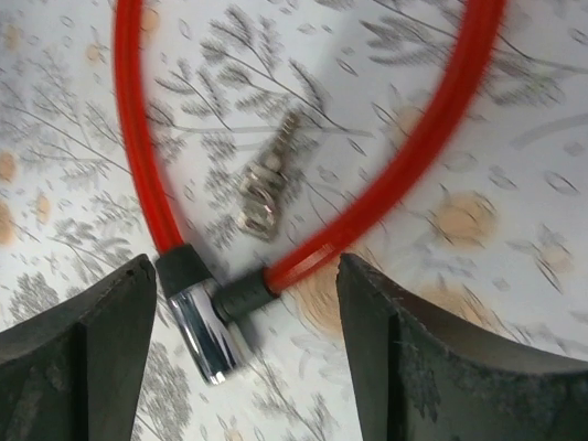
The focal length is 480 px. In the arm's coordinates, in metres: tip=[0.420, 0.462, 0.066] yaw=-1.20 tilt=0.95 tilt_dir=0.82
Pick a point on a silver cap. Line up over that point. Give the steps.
Silver cap: at (213, 337)
Spot straight below the gripper: (307, 246)
Error right in the picture ≈ -0.038 m
Error up in the picture ≈ -0.040 m
Picture right, in the arm's axes = (cos(yaw), sin(yaw)) = (cos(-1.20), sin(-1.20)) = (0.362, -0.932)
Picture up, in the arm's axes = (-sin(yaw), cos(yaw)) = (0.932, 0.362)
Move = error right × picture right + error up × picture up = -0.038 × (0.362, -0.932) + (-0.040) × (0.932, 0.362) = (-0.051, 0.021) m
Goal = tip + move = (0.420, 0.462) + (-0.051, 0.021) = (0.369, 0.483) m
Length of the move = √((-0.051)² + 0.021²) = 0.055 m
Lined up before the move (within 0.02 m)? 0.055 ≥ 0.02, so no
